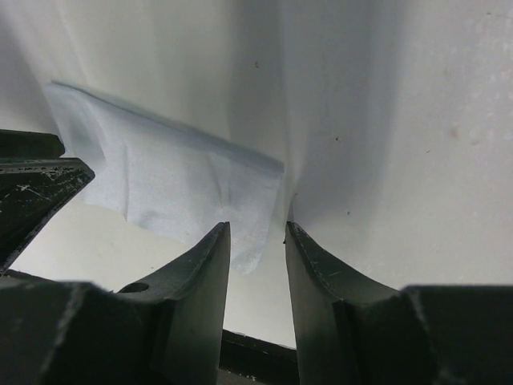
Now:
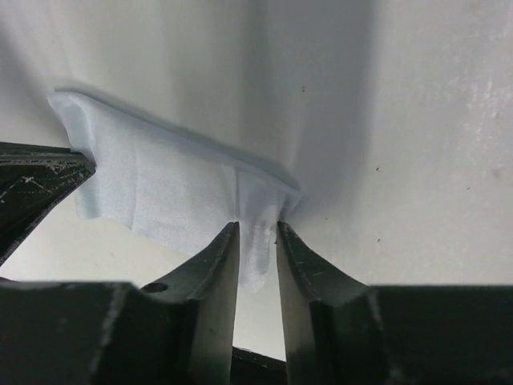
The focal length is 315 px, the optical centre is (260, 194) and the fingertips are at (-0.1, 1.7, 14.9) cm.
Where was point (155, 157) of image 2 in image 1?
[147, 148]
